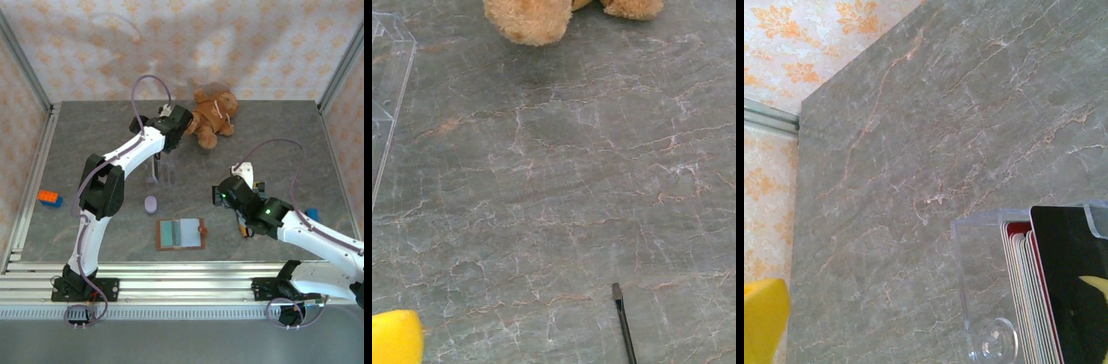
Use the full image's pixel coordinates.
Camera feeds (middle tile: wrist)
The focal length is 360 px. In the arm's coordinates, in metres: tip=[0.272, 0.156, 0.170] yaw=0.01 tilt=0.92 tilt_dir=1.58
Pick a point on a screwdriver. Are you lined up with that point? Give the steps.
Screwdriver: at (625, 344)
Spot straight below the gripper: (604, 356)
Offset right in the picture ≈ 0.014 m
Offset up in the picture ≈ 0.008 m
Picture right, in the arm's axes = (cos(yaw), sin(yaw)) = (cos(0.01), sin(0.01)) = (1.000, 0.010)
Picture up, in the arm's axes = (-sin(yaw), cos(yaw)) = (-0.010, 1.000)
Move = offset right * picture right + offset up * picture up = 0.014 * (1.000, 0.010) + 0.008 * (-0.010, 1.000) = (0.014, 0.008) m
Goal = tip + move = (0.272, 0.156) + (0.014, 0.008) = (0.286, 0.164) m
Length of the move = sqrt(0.014^2 + 0.008^2) = 0.016 m
Lined up (within 0.02 m)? 0.016 < 0.02, so yes
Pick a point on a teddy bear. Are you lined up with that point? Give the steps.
Teddy bear: at (528, 8)
Spot straight below the gripper: (604, 356)
Offset right in the picture ≈ -0.050 m
Offset up in the picture ≈ 0.213 m
Picture right, in the arm's axes = (cos(yaw), sin(yaw)) = (cos(0.01), sin(0.01)) = (1.000, 0.010)
Picture up, in the arm's axes = (-sin(yaw), cos(yaw)) = (-0.010, 1.000)
Move = offset right * picture right + offset up * picture up = -0.050 * (1.000, 0.010) + 0.213 * (-0.010, 1.000) = (-0.052, 0.212) m
Goal = tip + move = (0.272, 0.156) + (-0.052, 0.212) = (0.220, 0.368) m
Length of the move = sqrt((-0.052)^2 + 0.212^2) = 0.218 m
Lined up (within 0.02 m)? 0.218 >= 0.02, so no
